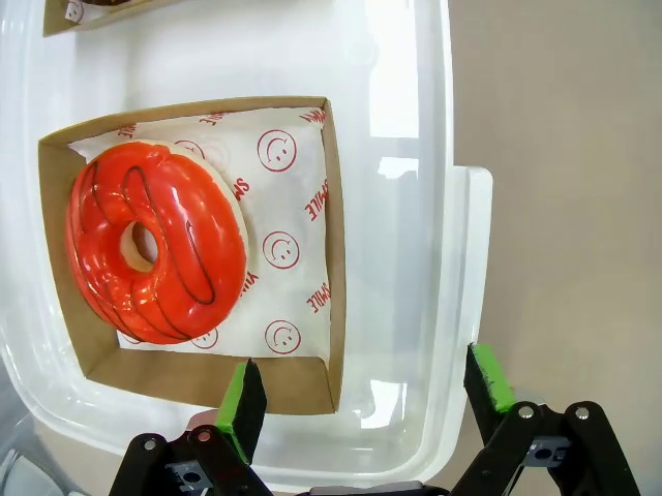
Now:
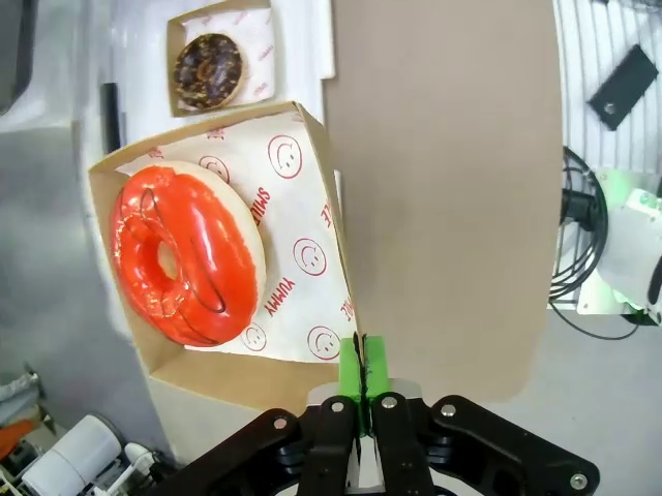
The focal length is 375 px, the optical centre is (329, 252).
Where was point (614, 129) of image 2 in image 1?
out of view
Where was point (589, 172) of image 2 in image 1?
out of view
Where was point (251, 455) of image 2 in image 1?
on the gripper
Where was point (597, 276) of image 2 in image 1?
out of view
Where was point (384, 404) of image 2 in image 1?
on the gripper
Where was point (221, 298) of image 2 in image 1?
moved
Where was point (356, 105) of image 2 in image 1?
[505, 22]
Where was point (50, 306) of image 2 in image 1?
out of view
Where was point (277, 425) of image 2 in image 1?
on the gripper
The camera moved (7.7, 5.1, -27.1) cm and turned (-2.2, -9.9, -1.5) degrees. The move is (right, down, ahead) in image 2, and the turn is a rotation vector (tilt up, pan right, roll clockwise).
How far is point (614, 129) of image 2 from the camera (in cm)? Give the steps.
In image 1: out of view, so can't triangulate
Depth by eye ≈ 41.5 cm
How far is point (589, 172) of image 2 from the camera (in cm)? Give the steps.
In image 1: out of view, so can't triangulate
Depth by eye ≈ 44.5 cm
